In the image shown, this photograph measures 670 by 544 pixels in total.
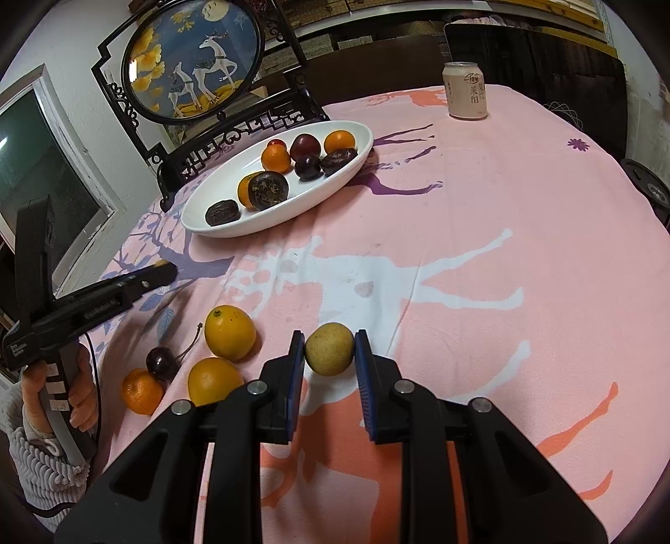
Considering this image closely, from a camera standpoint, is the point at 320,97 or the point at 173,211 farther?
the point at 320,97

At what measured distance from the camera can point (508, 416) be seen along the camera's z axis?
0.285 ft

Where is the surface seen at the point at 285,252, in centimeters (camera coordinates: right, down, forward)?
(-3.9, -1.8, 21.5)

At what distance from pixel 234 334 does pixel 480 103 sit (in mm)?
417

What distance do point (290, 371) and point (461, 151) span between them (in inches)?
10.88

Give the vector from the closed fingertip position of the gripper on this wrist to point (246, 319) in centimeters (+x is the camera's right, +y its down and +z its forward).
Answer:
(-5.6, -0.7, 2.8)

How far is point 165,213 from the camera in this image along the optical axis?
0.448 m

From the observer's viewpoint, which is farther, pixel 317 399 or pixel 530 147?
pixel 530 147

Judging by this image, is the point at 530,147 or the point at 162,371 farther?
the point at 530,147

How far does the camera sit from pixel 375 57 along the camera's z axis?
0.785 meters

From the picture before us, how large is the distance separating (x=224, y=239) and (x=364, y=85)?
3.396 feet

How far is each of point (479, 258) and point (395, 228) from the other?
0.229 ft

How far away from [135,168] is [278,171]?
131.1 centimetres

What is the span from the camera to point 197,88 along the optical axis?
360mm

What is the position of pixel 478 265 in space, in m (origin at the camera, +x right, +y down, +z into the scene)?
(0.094, -0.005, 0.147)

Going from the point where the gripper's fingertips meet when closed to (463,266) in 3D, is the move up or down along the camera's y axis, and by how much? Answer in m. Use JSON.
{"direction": "up", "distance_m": 0.041}

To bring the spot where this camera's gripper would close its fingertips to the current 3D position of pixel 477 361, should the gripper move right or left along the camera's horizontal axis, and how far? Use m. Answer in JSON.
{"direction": "right", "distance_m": 0.074}

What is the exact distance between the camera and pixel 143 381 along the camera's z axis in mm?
146

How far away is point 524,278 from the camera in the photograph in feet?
0.418

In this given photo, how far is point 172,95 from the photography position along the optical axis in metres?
0.348

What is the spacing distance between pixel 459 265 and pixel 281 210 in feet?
0.467

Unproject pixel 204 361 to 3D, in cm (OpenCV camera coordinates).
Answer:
(-7.7, 5.3, 13.5)

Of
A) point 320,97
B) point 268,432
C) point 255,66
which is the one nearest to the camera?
point 268,432

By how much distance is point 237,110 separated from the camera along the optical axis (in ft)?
3.416

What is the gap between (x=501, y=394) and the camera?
9.6 centimetres

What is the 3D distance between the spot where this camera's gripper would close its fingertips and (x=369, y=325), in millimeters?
29

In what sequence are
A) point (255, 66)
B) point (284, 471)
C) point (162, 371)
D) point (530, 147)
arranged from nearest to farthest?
point (284, 471) → point (162, 371) → point (530, 147) → point (255, 66)
